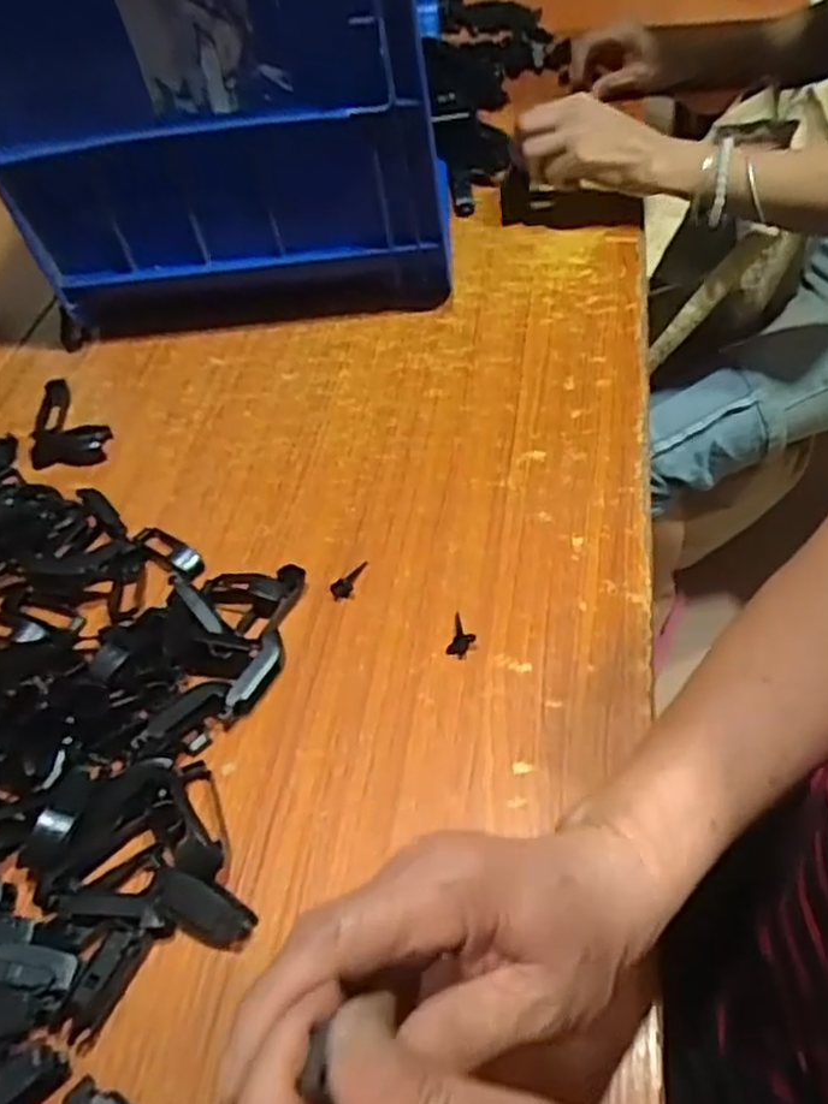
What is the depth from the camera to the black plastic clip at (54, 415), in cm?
57.9
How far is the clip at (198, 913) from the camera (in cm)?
35.6
